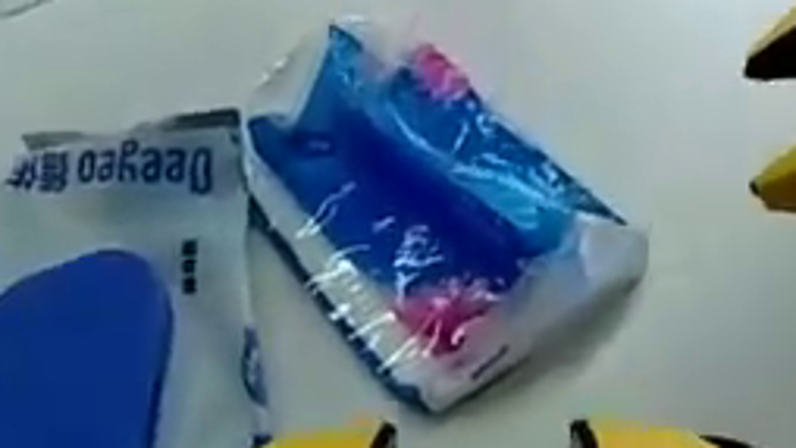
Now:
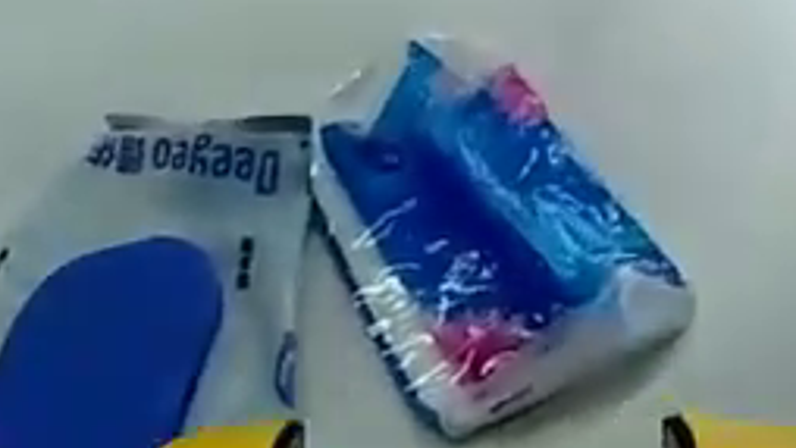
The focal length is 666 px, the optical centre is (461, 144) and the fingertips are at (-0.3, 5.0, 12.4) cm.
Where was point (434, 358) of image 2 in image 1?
[401, 335]
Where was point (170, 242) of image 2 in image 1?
[109, 255]
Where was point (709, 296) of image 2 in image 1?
[657, 241]
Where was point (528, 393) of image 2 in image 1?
[504, 355]
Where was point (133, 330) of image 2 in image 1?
[83, 350]
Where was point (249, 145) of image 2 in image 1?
[178, 146]
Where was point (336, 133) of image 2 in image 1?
[263, 126]
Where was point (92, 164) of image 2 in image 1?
[14, 187]
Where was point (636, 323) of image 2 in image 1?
[596, 272]
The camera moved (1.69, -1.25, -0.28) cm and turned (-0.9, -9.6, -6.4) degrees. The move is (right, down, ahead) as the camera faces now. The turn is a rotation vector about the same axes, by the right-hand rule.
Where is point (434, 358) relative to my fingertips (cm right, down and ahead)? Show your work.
In image 1: (401, 335)
Lens distortion: small
Without the rotation = (401, 335) rotated by (0.9, 9.6, 6.4) degrees = (492, 321)
Shift in x = 492 − 434 = 58 px
Pixels from centre = 492 − 461 = 31 px
Depth = (focal length × move right − pixels from centre × move ahead) ÷ shift = (666 × 1.69 − 31 × (-0.28)) ÷ 58 = (1125.54 − (-8.68)) ÷ 58 = 1134.22 ÷ 58 = 19.6 cm
Right of the camera ≈ -0.9 cm
Down from the camera ≈ 6.6 cm
Offset = (right, down, depth) − fingertips = (-0.9, 6.6, 19.6) − (-0.3, 5.0, 12.4) = (-0.6, 1.6, 7.2) cm
Is that point where the fingertips would close? no
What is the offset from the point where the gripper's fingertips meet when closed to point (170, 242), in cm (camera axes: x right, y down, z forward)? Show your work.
In image 1: (109, 255)
Lens distortion: too large to triangulate
Estimated depth ≈ 21.7 cm
Right of the camera ≈ -10.3 cm
Down from the camera ≈ 3.5 cm
Offset = (right, down, depth) − fingertips = (-10.3, 3.5, 21.7) − (-0.3, 5.0, 12.4) = (-10.0, -1.5, 9.3) cm
Is that point where the fingertips would close? no
